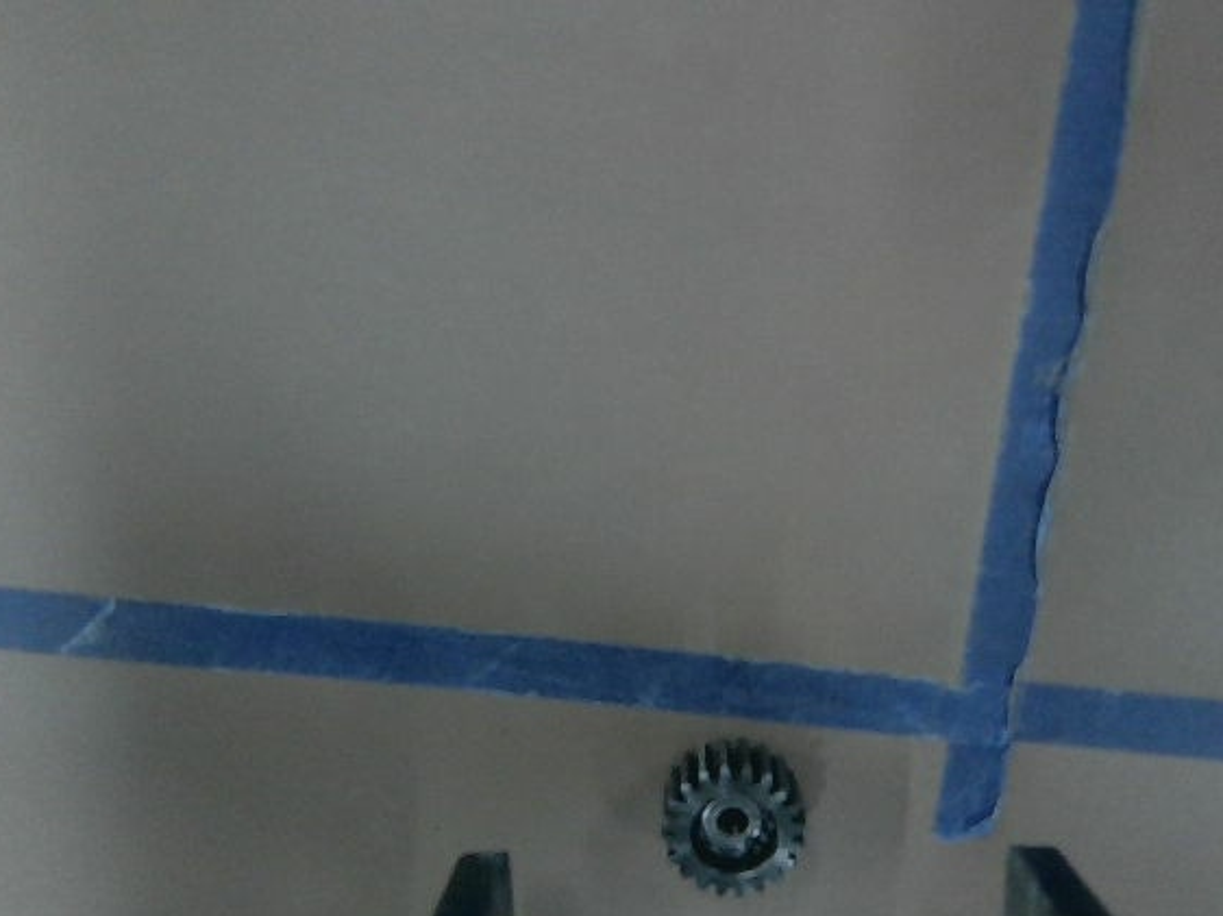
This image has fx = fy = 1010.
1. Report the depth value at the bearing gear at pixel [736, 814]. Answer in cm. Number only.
16
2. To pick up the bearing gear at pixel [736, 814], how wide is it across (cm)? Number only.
2
